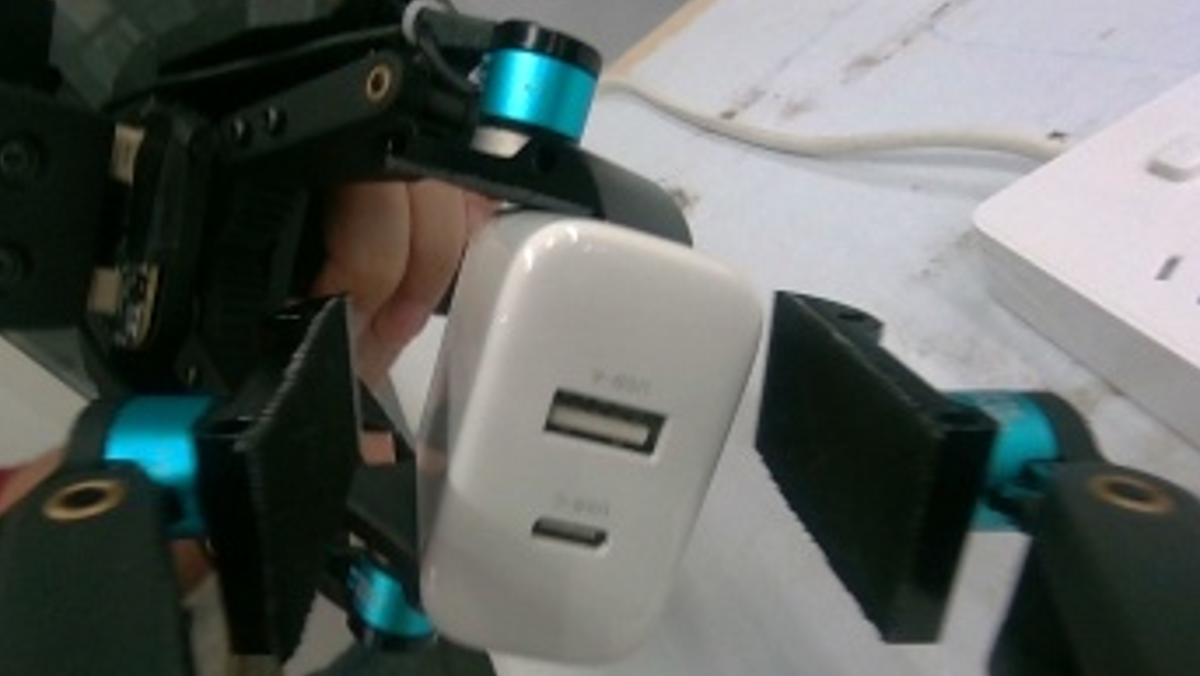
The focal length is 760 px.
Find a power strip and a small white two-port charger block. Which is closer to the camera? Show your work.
Power strip: at (1114, 225), depth ≈ 18.5 cm
Small white two-port charger block: at (606, 323), depth ≈ 10.0 cm
Depths: 10.0 < 18.5
Closer: small white two-port charger block
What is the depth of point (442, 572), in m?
0.109
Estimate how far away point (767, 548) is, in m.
0.217
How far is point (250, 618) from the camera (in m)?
0.081
